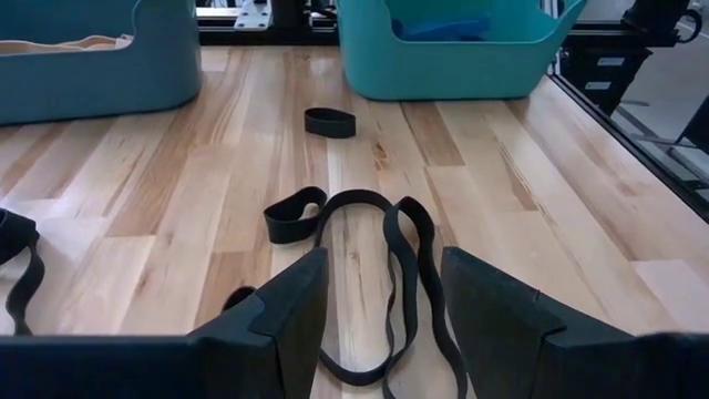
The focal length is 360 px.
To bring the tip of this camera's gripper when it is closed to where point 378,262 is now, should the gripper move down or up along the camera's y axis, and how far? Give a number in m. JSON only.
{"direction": "down", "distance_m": 0.023}

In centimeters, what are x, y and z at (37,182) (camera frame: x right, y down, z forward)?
(-27.4, -1.8, 30.4)

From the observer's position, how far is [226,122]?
38.4cm

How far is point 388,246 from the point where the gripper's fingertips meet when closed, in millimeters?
143

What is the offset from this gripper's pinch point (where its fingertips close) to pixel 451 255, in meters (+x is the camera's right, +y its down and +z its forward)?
(0.016, -0.004, -0.009)

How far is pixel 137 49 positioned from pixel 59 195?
15.0cm

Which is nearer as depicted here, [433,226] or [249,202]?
[433,226]

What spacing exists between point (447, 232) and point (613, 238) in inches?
5.24

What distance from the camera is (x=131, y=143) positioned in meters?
0.350

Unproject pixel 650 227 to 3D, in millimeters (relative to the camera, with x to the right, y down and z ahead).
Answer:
(243, 21, 293)

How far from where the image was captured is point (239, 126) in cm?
38.0

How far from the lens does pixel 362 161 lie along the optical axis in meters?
0.344

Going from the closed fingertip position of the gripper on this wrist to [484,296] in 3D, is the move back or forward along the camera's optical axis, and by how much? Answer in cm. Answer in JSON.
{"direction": "back", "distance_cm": 3.2}

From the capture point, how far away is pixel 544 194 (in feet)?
1.045

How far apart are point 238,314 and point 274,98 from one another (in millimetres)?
397

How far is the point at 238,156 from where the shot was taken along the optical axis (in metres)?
0.341

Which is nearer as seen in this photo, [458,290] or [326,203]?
[458,290]

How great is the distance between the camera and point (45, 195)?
0.959 ft

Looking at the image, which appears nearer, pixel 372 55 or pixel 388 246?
pixel 388 246

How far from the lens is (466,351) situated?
0.088 metres

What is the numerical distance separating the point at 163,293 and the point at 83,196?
0.133 metres

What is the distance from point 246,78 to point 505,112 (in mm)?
326

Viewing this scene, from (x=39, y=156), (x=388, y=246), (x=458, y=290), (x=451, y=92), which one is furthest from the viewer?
(x=451, y=92)

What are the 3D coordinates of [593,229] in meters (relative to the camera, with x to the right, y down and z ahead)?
(0.192, 0.022, 0.289)

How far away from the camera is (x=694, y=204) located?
0.315m

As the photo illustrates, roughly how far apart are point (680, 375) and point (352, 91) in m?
0.440

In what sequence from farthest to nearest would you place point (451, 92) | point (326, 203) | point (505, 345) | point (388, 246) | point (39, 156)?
point (451, 92) > point (39, 156) > point (326, 203) > point (388, 246) > point (505, 345)
